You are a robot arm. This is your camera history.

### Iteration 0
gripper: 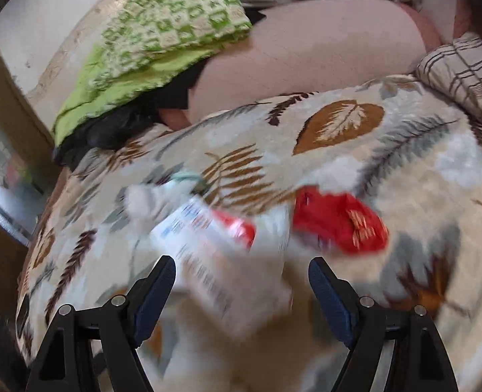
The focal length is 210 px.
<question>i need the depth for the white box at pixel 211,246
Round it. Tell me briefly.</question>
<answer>Close to 6 inches.</answer>
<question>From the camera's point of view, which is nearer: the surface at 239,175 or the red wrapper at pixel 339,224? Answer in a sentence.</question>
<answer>Pretty sure it's the red wrapper at pixel 339,224.</answer>
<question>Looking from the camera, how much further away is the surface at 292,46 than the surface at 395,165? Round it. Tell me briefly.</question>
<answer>6 inches more distance.</answer>
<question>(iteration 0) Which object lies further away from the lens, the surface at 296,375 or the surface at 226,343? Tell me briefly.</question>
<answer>the surface at 226,343</answer>

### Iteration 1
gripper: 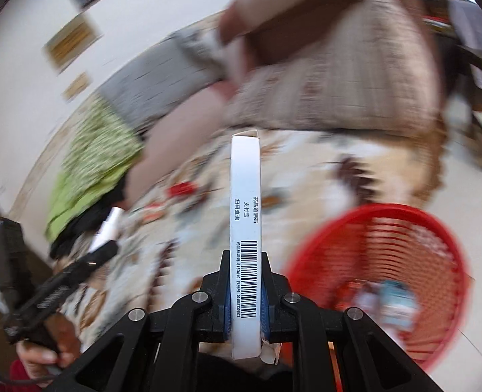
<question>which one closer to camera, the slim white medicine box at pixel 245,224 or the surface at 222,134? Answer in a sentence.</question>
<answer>The slim white medicine box at pixel 245,224 is in front.</answer>
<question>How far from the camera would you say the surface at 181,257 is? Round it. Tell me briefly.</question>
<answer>Close to 14 inches.</answer>
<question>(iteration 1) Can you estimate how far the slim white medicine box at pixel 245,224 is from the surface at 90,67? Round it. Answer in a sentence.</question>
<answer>It comes to 50 inches.</answer>
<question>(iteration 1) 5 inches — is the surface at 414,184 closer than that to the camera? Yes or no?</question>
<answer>no</answer>
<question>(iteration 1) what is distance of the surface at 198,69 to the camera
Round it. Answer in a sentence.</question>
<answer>It's about 34 inches away.</answer>
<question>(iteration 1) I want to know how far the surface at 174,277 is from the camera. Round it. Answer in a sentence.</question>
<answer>The camera is 13 inches from the surface at 174,277.</answer>
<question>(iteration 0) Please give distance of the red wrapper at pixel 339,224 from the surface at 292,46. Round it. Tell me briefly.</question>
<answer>Roughly 15 inches.</answer>
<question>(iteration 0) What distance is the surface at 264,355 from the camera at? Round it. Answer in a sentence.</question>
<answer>It's 5 inches away.</answer>
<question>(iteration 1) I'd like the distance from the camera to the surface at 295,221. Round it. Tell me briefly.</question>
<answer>11 inches, roughly.</answer>
